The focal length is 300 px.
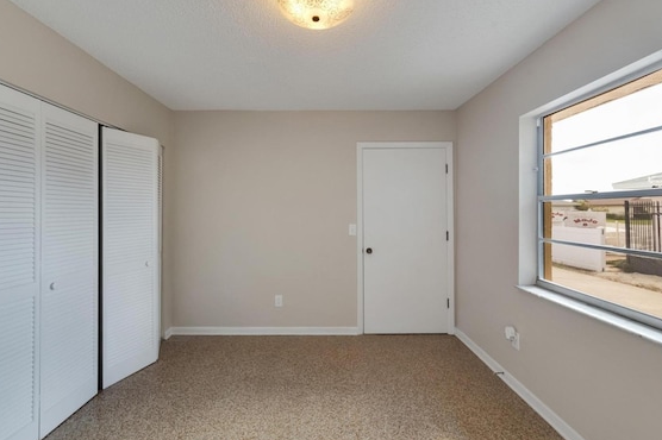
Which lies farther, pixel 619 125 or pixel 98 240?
pixel 98 240

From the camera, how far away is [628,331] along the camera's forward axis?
1507 mm

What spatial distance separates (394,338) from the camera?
327 cm

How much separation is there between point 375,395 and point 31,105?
9.40 feet

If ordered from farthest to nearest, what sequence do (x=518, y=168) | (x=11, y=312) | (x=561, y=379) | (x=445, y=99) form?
(x=445, y=99) → (x=518, y=168) → (x=561, y=379) → (x=11, y=312)

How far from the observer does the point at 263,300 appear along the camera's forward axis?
331cm

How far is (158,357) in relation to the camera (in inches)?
108

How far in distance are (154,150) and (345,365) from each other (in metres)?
2.52

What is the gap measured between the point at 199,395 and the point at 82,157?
6.18 ft

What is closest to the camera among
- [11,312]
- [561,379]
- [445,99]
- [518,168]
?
[11,312]

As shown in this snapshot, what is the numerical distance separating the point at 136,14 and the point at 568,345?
311 centimetres

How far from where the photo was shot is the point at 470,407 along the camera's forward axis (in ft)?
7.05

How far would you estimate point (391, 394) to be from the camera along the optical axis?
90.1 inches

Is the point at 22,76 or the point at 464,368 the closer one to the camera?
the point at 22,76

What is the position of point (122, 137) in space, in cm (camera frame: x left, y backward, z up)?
(164, -229, 65)

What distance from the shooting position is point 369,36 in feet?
6.10

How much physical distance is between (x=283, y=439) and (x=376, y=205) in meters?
2.25

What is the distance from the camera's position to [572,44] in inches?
70.0

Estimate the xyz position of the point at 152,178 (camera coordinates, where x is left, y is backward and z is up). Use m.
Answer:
(1.55, -2.56, 0.36)

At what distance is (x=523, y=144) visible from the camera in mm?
2287

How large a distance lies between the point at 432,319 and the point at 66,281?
3241mm

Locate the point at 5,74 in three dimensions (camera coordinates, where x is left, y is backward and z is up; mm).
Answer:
(1694, -1484, 758)

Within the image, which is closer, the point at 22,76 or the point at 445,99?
the point at 22,76
